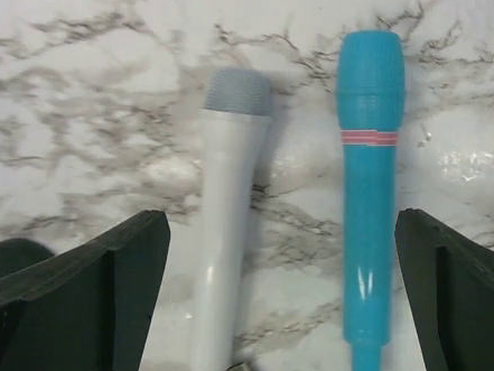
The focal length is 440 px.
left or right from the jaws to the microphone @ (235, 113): left
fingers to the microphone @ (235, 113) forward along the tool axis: 12.2 centimeters
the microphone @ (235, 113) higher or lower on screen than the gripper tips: higher
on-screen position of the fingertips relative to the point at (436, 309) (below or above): above
